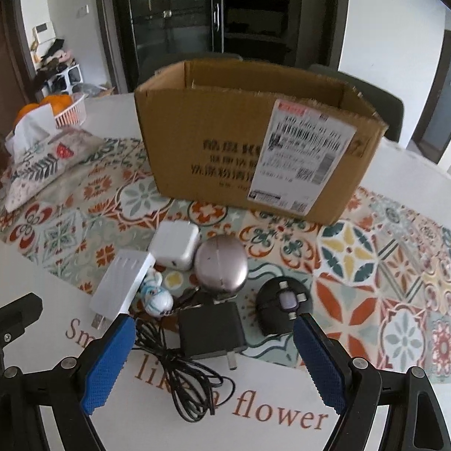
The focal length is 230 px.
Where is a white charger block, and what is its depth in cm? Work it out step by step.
Position in the image: (176, 241)
Opposite edges: (167, 267), (182, 220)
Span in pixels = √((182 − 167)² + (267 − 220)²) = 49 px
Actual span ≈ 4.9 cm
Distance from the camera = focal length × actual span / span in pixels = 230 × 4.9 / 49 = 23.0 cm
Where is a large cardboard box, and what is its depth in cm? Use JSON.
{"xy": [221, 125], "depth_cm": 18.0}
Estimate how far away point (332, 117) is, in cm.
14.3
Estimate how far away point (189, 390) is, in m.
0.167
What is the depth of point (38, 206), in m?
0.303
